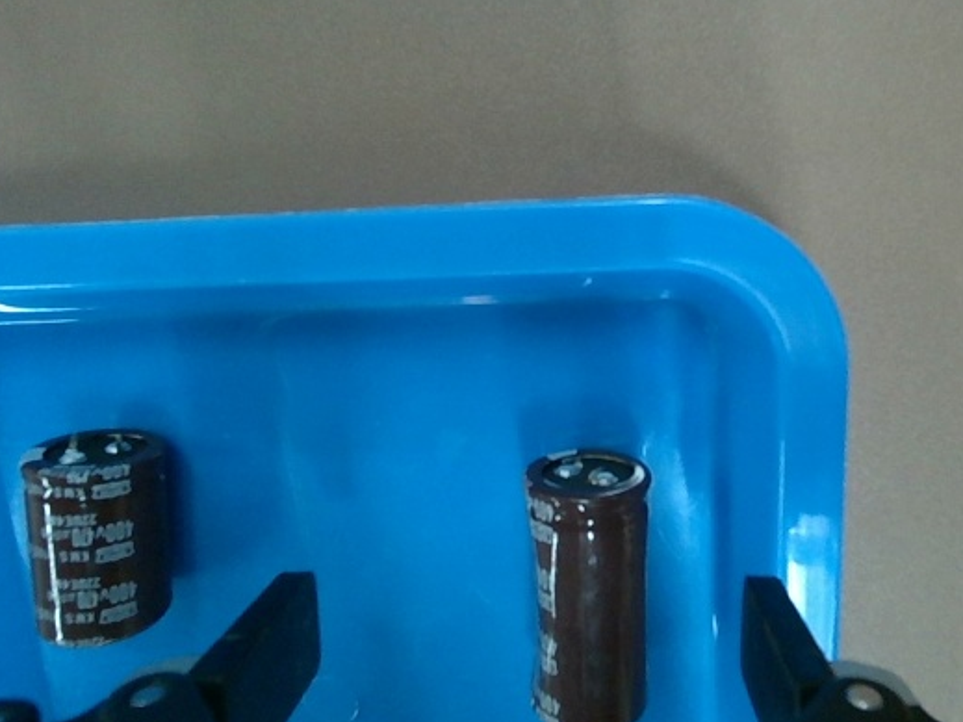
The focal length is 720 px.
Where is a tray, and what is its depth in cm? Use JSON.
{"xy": [357, 375], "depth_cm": 18.1}
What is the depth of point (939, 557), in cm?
18.3
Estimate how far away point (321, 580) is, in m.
0.195
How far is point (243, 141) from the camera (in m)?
0.173
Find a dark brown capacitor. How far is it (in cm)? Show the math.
Location: (589, 511)
Edge pixels: (539, 594), (644, 594)
Size in pixels = 644 - 539 = 105 px
Actual size ≈ 2.4 cm
Depth = focal length · actual size / size in pixels = 720 · 2.4 / 105 = 16.5 cm
